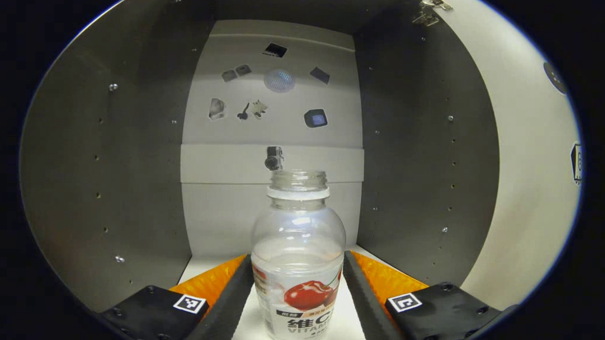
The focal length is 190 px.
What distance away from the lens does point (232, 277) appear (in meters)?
0.103

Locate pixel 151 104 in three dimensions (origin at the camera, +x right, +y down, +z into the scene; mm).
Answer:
(-185, -93, 163)

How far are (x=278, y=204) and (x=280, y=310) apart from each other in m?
0.089

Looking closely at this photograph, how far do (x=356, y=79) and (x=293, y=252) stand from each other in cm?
42.6

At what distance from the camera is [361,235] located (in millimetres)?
363

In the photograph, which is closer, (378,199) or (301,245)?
(301,245)

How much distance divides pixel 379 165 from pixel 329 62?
0.283 m

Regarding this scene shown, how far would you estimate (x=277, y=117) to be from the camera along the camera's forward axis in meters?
0.329

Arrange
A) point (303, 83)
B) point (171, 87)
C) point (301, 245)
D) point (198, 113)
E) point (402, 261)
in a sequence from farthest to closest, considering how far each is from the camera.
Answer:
1. point (303, 83)
2. point (198, 113)
3. point (402, 261)
4. point (171, 87)
5. point (301, 245)

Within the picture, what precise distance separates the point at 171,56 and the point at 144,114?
0.371 ft

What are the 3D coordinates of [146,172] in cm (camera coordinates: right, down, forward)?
(-18.7, 0.3, 17.0)

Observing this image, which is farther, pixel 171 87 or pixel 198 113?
pixel 198 113

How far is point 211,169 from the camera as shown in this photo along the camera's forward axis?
0.955 feet

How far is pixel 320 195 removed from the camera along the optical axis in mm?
105

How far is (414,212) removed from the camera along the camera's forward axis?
23.9 cm

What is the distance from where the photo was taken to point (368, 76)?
1.122 ft

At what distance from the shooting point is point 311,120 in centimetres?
34.7

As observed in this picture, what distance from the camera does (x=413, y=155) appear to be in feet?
0.811

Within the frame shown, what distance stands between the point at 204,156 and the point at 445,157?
1.192 ft

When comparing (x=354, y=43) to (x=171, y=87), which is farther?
(x=354, y=43)

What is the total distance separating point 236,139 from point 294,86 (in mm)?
168

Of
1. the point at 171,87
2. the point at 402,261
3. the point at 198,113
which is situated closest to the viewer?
the point at 171,87

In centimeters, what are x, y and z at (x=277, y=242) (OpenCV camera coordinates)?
(-1.4, 4.8, 10.1)
